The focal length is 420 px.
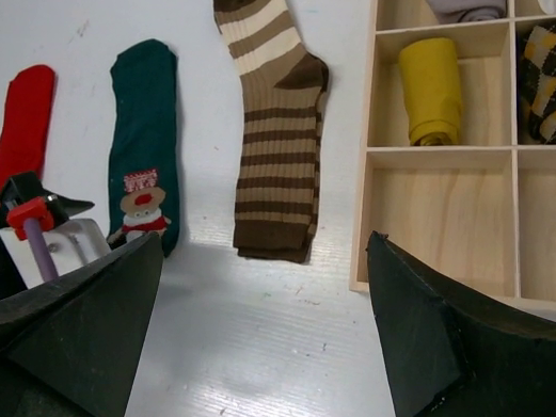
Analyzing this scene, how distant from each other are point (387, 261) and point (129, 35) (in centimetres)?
52.3

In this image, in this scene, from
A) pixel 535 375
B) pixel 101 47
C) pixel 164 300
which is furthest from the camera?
pixel 101 47

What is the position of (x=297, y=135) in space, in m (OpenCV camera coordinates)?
(0.019, -0.071, 0.407)

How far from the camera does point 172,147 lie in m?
0.451

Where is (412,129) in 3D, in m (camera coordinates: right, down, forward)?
(0.109, -0.064, 0.338)

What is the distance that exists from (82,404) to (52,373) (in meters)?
0.017

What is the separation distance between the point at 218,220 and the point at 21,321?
348 mm

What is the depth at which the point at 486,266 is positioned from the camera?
1.084ft

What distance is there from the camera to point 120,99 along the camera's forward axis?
0.494 m

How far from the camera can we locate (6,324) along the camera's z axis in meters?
0.071

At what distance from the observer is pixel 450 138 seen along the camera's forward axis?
0.321 m

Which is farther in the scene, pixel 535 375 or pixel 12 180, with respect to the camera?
pixel 12 180

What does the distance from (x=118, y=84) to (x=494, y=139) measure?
41.2cm

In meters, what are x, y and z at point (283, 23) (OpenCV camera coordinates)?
(0.006, -0.197, 0.440)

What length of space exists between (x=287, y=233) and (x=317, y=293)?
0.060 meters

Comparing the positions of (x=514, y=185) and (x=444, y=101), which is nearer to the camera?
(x=514, y=185)

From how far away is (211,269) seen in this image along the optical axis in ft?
1.346

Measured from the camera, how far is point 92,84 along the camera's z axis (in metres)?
0.530

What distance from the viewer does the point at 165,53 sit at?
1.596 ft

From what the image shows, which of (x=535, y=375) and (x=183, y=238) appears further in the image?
(x=183, y=238)

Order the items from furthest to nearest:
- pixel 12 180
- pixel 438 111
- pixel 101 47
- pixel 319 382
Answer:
1. pixel 101 47
2. pixel 319 382
3. pixel 438 111
4. pixel 12 180

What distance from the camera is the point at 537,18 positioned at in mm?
314

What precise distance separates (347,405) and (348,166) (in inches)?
8.03
